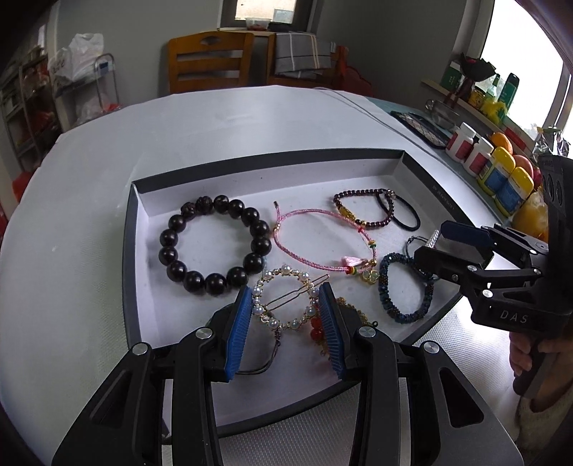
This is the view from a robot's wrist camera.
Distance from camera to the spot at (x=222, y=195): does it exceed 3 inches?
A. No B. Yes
B
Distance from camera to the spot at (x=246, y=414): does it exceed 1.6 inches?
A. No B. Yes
B
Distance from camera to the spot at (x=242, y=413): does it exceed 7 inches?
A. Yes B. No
B
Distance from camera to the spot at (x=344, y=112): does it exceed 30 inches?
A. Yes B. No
B
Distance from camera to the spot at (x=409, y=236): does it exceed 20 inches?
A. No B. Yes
A
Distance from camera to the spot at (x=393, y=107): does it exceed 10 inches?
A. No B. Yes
B
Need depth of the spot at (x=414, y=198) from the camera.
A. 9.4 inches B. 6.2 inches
A
